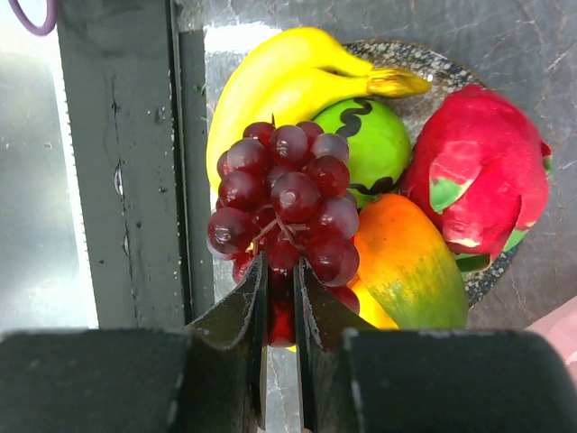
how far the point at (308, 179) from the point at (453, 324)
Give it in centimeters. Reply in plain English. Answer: Straight-line distance, the point at (308, 179) to the point at (453, 324): 15.2 centimeters.
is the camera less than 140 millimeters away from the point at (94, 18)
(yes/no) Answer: no
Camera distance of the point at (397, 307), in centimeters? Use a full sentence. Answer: The point at (397, 307) sits 23.1 centimeters from the camera.
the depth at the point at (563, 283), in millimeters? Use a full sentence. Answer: The camera is separated from the point at (563, 283) by 321 millimeters.
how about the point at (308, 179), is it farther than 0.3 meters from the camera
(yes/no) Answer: no
